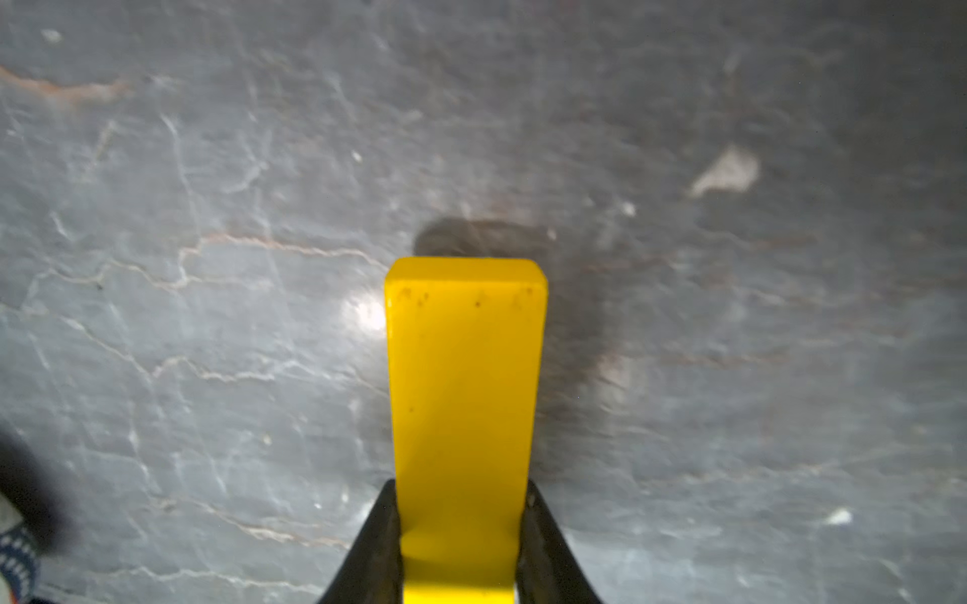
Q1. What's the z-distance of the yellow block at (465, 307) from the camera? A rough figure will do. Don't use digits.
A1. sixty-one millimetres

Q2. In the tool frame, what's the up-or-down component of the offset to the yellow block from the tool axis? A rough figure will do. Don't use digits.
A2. up: sixty millimetres

